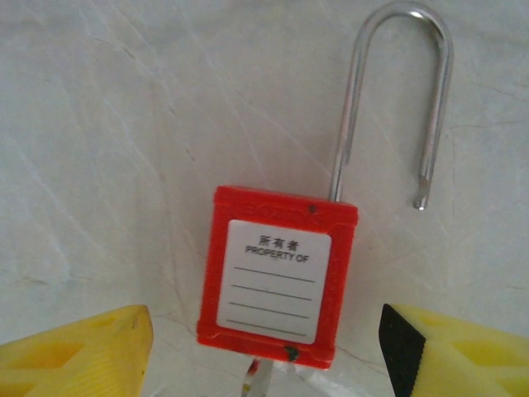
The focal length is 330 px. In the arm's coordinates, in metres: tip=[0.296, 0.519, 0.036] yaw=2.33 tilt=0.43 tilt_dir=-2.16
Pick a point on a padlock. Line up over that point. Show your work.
Padlock: at (278, 256)
Going straight down, the gripper lands at: (265, 322)
Gap right in the picture ≈ 0.004 m
Gap up in the picture ≈ 0.021 m
Picture right, in the arm's axes = (cos(yaw), sin(yaw)) = (cos(2.33), sin(2.33)) = (-0.688, 0.725)
Picture up, in the arm's axes = (-sin(yaw), cos(yaw)) = (-0.725, -0.688)
Move = gap right * picture right + gap up * picture up = 0.004 * (-0.688, 0.725) + 0.021 * (-0.725, -0.688) = (-0.018, -0.012) m
Target = tip + move = (0.296, 0.519) + (-0.018, -0.012) = (0.278, 0.507) m
Length of the move = sqrt((-0.018)^2 + (-0.012)^2) = 0.022 m
Lined up before moving (within 0.02 m)? 0.022 >= 0.02, so no
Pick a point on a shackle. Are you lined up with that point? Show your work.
Shackle: at (350, 117)
Going straight down, the gripper lands at: (265, 322)
Gap right in the picture ≈ 0.026 m
Gap up in the picture ≈ 0.059 m
Picture right, in the arm's axes = (cos(yaw), sin(yaw)) = (cos(2.33), sin(2.33)) = (-0.688, 0.725)
Picture up, in the arm's axes = (-sin(yaw), cos(yaw)) = (-0.725, -0.688)
Move = gap right * picture right + gap up * picture up = 0.026 * (-0.688, 0.725) + 0.059 * (-0.725, -0.688) = (-0.061, -0.022) m
Target = tip + move = (0.296, 0.519) + (-0.061, -0.022) = (0.235, 0.497) m
Length of the move = sqrt((-0.061)^2 + (-0.022)^2) = 0.065 m
Lined up (within 0.02 m)? 0.065 >= 0.02, so no
